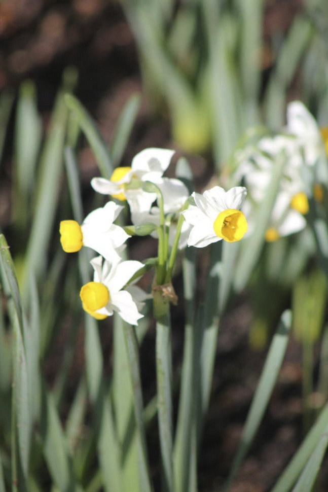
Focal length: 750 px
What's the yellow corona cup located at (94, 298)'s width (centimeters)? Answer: About 1.3 centimetres.
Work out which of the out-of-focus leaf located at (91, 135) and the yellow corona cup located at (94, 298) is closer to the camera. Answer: The yellow corona cup.
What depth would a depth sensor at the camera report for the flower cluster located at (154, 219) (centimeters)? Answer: About 28.0 centimetres.
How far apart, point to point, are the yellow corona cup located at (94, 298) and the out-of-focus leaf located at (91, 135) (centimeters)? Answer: About 8.3 centimetres.
